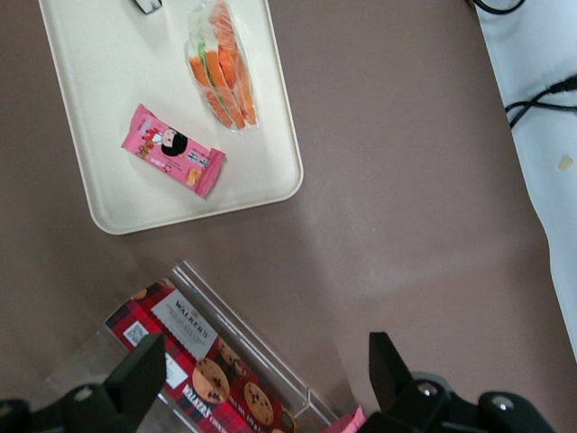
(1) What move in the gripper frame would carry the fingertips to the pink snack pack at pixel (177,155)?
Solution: left by 12.3 cm, up by 9.2 cm, forward by 25.3 cm
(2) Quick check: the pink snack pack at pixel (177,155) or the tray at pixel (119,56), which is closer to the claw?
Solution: the pink snack pack
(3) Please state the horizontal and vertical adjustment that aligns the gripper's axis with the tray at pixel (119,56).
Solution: left by 20.4 cm, up by 21.4 cm
